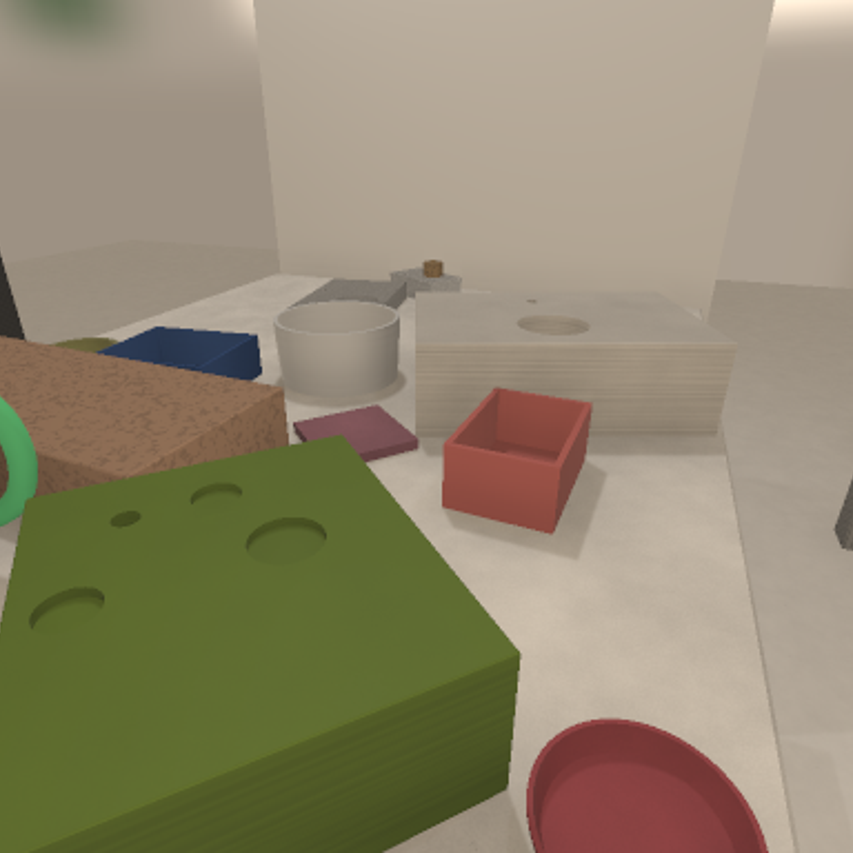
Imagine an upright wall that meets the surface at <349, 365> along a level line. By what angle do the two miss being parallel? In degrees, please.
3°
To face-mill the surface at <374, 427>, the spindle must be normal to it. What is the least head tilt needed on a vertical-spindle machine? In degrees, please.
0°
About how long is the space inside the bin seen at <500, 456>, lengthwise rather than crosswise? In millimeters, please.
73 mm
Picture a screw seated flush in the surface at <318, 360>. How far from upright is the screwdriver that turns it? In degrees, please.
87°
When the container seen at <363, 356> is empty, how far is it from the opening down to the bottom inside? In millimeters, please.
39 mm
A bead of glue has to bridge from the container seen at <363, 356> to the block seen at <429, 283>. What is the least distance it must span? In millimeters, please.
189 mm
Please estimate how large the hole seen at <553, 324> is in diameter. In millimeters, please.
46 mm
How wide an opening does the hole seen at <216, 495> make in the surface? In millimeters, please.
18 mm
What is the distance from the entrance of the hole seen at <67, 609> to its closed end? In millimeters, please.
4 mm
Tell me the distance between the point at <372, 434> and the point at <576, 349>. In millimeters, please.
130 mm
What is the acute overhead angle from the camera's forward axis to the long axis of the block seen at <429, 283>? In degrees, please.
40°
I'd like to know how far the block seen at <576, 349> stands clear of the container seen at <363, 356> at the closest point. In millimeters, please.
12 mm
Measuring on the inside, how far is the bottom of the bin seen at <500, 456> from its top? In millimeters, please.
32 mm
